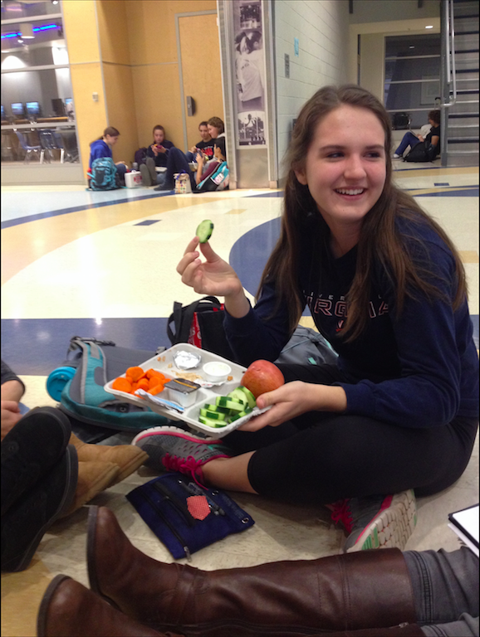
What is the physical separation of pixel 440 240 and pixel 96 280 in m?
1.94

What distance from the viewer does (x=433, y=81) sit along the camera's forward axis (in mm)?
1039

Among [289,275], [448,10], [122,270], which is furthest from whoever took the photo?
[122,270]

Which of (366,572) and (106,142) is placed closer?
(366,572)

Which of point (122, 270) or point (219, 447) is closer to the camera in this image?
point (219, 447)

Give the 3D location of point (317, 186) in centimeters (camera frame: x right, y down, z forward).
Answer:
(14, -23, 95)

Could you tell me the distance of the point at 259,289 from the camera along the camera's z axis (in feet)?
4.15

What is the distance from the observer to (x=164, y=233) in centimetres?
344

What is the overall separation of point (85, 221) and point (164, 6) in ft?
9.09

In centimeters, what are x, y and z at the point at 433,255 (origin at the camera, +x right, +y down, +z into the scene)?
(33, -11, 92)

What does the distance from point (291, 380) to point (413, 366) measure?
0.36 m

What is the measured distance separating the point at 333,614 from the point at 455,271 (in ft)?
1.92

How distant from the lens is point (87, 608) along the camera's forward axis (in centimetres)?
70

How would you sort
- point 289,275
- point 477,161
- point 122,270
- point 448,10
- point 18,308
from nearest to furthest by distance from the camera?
point 477,161 < point 448,10 < point 18,308 < point 289,275 < point 122,270

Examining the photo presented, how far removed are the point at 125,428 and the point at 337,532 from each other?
1.92 feet

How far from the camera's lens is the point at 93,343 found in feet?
5.17

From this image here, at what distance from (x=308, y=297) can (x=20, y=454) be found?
2.20 feet

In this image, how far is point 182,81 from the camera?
48.3 inches

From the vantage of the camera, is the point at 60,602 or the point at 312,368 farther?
the point at 312,368

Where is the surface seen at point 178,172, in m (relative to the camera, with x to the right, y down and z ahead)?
(-0.26, -0.61, 2.28)

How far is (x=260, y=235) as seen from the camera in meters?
3.30

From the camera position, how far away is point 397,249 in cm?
92

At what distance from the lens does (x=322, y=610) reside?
79 cm
